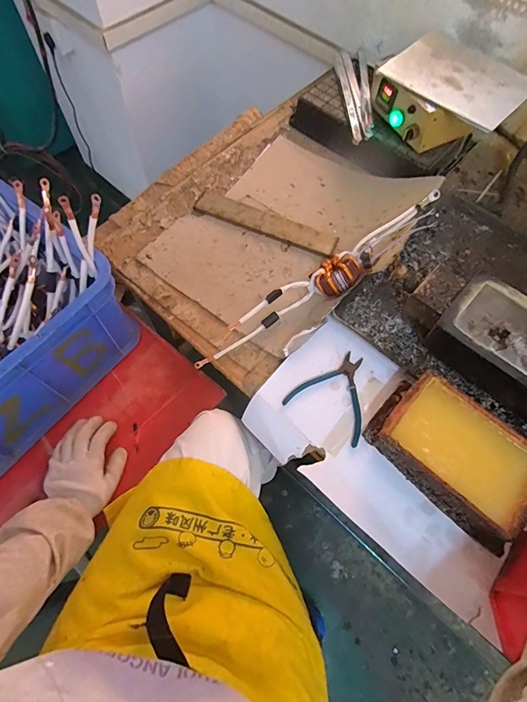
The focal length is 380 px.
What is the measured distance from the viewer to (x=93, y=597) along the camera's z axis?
46.5 cm

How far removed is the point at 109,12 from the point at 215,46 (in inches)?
12.92

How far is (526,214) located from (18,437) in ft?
3.392

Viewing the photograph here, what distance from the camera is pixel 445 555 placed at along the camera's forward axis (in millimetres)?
515

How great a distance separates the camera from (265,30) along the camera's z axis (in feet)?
4.194

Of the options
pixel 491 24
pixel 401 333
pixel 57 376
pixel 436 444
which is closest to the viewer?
pixel 436 444

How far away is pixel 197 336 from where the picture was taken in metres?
0.674

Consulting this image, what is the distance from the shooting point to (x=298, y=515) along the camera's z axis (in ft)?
4.090

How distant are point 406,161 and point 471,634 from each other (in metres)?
1.146

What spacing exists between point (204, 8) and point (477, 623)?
157.2cm

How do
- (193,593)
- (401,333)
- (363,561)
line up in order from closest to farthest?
(193,593) → (401,333) → (363,561)

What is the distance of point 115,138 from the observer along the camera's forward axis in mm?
1501

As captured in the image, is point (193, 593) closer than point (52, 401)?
Yes

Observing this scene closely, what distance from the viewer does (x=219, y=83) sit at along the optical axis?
1414 millimetres

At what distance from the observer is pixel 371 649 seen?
44.32 inches

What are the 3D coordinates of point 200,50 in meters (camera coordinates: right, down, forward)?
(-0.207, -0.988, 1.253)

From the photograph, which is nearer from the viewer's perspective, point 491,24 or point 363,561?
point 491,24

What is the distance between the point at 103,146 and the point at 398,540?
1.698 metres

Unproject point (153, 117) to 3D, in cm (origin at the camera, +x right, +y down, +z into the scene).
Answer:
(-42.5, -90.0, 147.1)

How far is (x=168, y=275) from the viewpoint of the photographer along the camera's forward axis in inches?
28.43

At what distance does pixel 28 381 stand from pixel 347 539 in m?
1.063

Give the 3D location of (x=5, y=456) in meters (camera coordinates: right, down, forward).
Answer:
(-0.398, 0.162, 0.588)
